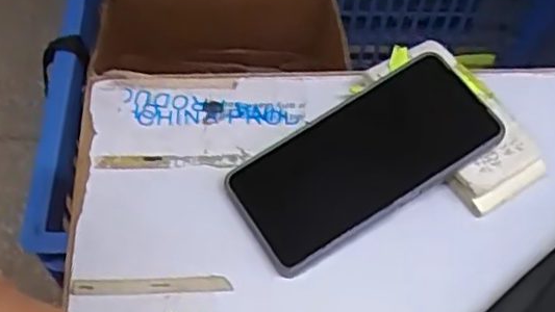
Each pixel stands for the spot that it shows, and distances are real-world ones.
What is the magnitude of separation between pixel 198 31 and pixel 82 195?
630mm

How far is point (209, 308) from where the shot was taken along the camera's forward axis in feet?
1.29

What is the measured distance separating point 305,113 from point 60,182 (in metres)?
0.37

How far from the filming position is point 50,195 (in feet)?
2.40

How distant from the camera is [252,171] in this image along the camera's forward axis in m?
0.43

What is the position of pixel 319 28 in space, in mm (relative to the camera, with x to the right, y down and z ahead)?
(59, -182, 971)

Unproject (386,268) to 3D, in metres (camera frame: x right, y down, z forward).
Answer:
(0.065, 0.067, 0.407)

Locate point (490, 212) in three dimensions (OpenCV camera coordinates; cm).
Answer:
(13.5, 3.6, 43.2)

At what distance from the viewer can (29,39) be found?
135.5cm

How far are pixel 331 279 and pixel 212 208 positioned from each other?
3.41 inches

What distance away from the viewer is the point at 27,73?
1337 millimetres

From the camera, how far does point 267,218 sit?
41.2cm

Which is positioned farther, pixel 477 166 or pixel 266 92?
pixel 266 92

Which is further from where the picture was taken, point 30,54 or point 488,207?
point 30,54

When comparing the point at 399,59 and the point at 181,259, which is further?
the point at 399,59

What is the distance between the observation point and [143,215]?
0.42 metres

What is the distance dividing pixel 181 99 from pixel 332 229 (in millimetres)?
141

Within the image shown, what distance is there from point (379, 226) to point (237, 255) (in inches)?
3.46

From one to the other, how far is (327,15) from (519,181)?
0.57 metres

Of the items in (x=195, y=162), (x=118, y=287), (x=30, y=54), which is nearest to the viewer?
(x=118, y=287)

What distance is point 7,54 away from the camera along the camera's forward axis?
4.469 ft

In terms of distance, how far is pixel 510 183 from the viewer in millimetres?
436

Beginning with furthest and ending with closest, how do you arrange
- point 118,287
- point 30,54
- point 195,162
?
point 30,54
point 195,162
point 118,287
